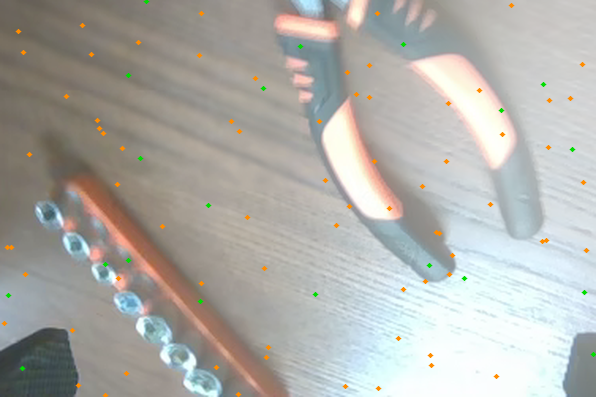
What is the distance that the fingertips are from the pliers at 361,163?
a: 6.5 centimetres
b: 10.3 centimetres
a
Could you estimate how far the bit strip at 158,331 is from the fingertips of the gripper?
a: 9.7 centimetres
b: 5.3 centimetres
a
